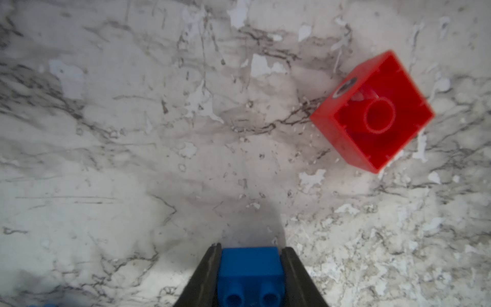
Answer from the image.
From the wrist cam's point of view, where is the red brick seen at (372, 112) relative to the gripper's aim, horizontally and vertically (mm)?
right by 53 millimeters, then up by 71 millimeters
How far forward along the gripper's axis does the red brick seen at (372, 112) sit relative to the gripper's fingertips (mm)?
11 millimeters
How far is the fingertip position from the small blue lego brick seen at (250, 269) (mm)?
14 millimeters
